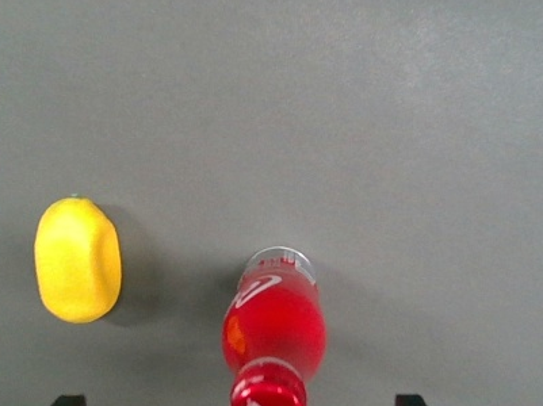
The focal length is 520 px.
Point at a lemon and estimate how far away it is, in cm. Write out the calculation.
Position in the image: (79, 268)
Edges: (70, 198), (85, 320)
Size in the image = √((85 − 70)² + (320 − 198)²) = 123 px
Physical size ≈ 7.6 cm
Distance from the camera = focal length × physical size ÷ size in the image = 520 × 7.6 ÷ 123 = 32.1 cm
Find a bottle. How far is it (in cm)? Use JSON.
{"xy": [275, 336], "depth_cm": 21.1}
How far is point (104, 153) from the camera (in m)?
0.343
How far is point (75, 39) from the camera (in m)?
0.334
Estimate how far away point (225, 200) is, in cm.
34.6
